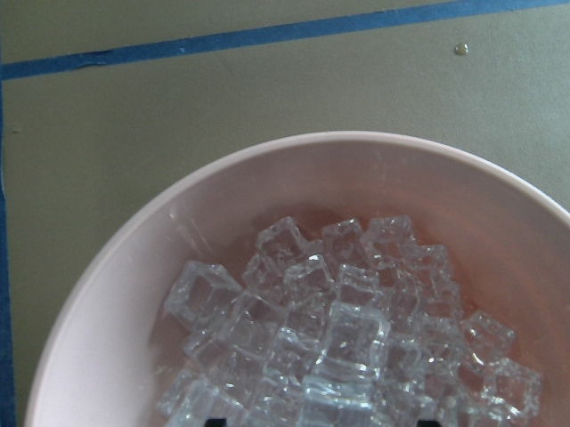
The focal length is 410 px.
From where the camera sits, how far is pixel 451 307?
0.604 ft

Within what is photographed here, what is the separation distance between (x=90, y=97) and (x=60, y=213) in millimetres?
71

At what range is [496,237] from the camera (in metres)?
0.159

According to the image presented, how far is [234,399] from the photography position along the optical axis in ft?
0.575

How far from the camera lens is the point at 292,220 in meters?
0.191

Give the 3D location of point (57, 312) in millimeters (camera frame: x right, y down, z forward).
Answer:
(-127, 56, 229)

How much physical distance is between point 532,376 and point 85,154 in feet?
0.829

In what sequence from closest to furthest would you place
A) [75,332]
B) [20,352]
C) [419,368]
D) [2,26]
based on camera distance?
[75,332] < [419,368] < [20,352] < [2,26]

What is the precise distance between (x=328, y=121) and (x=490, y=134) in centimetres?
9.3

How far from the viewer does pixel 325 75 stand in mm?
242

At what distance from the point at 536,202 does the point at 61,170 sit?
0.778 feet

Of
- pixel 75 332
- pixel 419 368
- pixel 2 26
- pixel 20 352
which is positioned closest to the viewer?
pixel 75 332

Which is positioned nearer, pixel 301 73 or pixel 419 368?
pixel 419 368

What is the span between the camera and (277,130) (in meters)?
0.239

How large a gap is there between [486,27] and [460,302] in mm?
165

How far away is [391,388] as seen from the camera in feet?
0.565

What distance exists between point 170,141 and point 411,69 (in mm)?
147

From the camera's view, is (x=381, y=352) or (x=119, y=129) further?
(x=119, y=129)

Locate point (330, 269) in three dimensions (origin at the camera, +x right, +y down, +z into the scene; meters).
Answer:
(0.021, 0.026, 0.188)

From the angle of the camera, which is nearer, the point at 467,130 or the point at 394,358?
the point at 394,358

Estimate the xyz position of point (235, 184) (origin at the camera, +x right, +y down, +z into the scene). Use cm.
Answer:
(-1.8, -1.0, 14.7)

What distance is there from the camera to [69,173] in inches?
9.38

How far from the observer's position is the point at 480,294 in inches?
7.37
